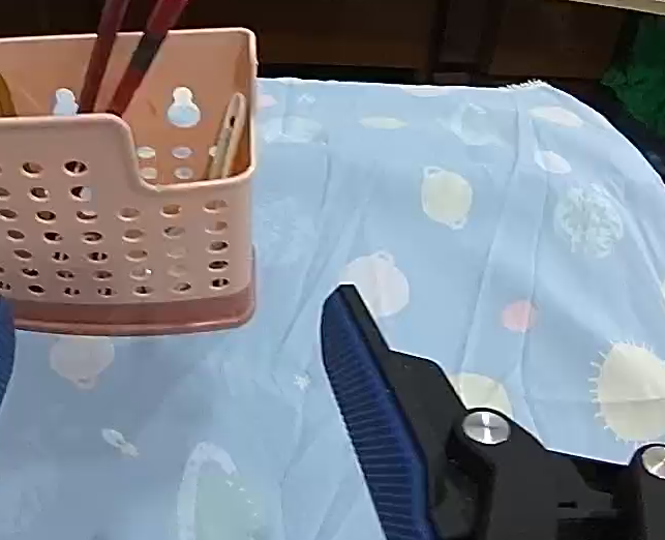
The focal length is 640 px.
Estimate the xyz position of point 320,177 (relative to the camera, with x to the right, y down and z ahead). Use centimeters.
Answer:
(-0.8, -5.9, 40.8)

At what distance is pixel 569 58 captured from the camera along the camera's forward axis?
2.700ft

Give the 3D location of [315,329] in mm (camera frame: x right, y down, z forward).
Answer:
(-8, 32, 350)

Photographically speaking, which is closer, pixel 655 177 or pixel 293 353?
pixel 293 353

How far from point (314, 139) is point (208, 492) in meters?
0.243

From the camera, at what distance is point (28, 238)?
0.275 metres

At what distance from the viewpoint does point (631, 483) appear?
0.082 metres

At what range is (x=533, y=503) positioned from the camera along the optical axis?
0.252 feet

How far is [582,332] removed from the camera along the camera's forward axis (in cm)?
35.3

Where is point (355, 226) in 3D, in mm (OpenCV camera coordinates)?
(14, -26, 394)

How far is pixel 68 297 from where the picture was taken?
311 millimetres

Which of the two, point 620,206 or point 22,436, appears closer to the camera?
point 22,436

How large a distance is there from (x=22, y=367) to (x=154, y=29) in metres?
0.210

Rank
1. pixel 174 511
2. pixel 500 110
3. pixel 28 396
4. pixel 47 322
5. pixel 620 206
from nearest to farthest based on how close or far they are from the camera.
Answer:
pixel 174 511 → pixel 28 396 → pixel 47 322 → pixel 620 206 → pixel 500 110

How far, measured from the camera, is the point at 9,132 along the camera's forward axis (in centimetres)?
22.4

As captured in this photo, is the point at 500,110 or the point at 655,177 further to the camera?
the point at 500,110

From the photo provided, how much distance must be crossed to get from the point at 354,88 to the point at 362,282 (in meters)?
0.200

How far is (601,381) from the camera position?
337 millimetres

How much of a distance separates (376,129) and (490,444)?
0.379 metres

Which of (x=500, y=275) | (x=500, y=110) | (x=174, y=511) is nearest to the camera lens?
(x=174, y=511)

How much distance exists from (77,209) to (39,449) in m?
0.124

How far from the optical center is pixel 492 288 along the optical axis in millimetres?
375

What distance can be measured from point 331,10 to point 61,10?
1.121 ft
